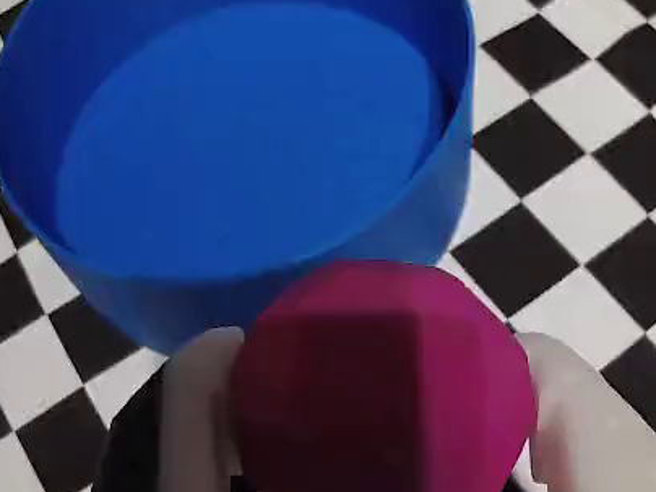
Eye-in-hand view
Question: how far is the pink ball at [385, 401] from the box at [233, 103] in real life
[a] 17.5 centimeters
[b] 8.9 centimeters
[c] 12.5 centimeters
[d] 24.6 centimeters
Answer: [c]

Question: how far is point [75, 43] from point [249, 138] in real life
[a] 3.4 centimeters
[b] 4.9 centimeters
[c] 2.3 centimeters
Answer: [b]

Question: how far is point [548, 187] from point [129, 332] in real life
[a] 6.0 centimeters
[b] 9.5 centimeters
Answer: [b]

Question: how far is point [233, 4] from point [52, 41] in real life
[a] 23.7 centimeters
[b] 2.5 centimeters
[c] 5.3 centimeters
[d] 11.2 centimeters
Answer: [c]

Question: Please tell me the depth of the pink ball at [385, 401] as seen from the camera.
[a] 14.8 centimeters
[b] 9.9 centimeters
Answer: [b]

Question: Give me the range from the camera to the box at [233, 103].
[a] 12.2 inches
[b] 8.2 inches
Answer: [b]

